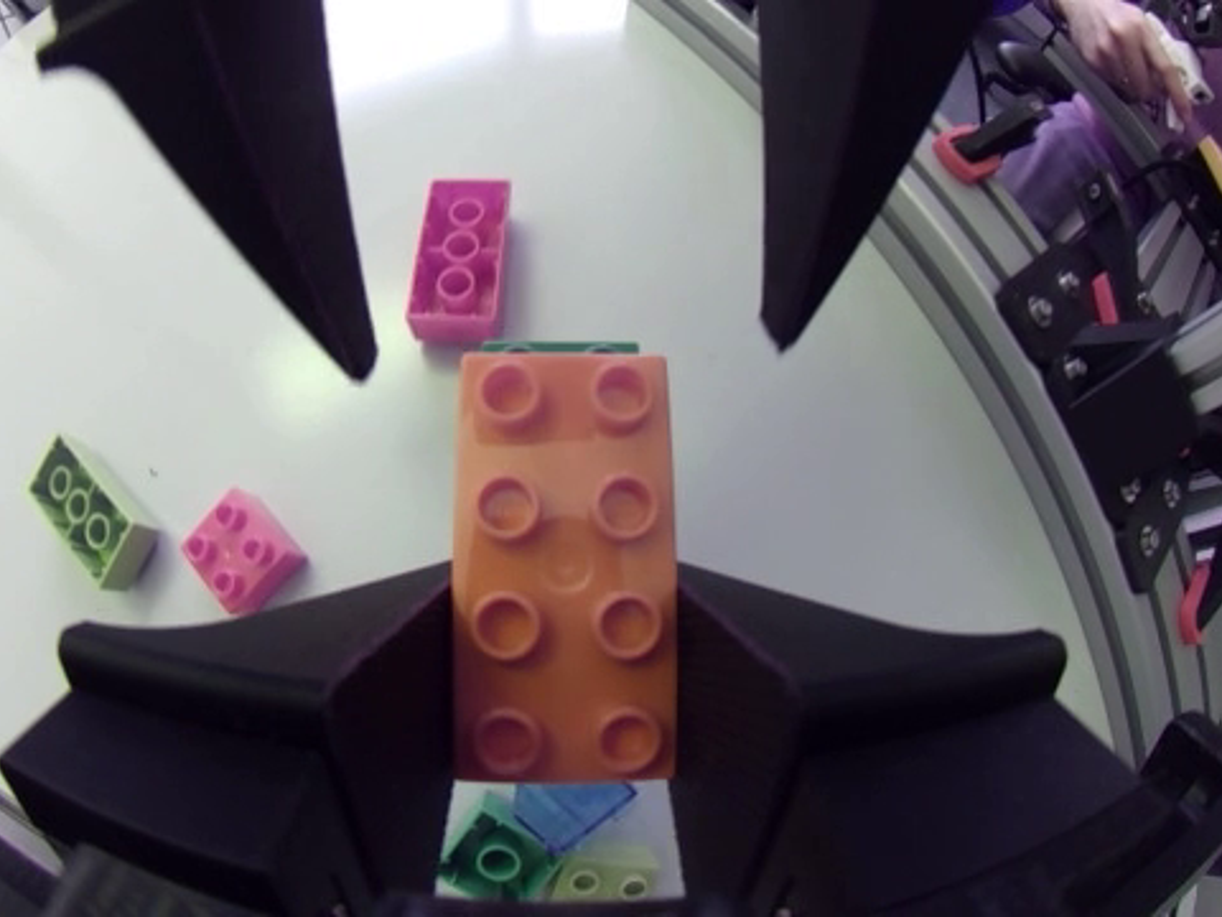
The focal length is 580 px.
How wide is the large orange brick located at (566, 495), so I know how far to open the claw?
0.030 m
